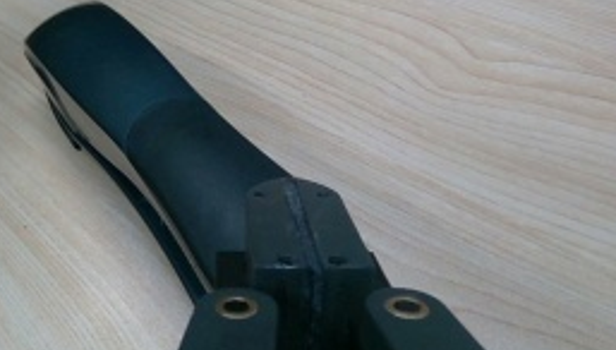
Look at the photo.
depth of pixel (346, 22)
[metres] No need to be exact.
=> ~0.28 m.
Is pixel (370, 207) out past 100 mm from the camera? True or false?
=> True.
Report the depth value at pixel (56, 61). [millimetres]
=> ~213 mm.
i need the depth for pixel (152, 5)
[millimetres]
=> ~321 mm.
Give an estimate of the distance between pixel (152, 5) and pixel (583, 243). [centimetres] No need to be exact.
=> ~27 cm.
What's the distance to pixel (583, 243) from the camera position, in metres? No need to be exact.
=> ~0.19 m.
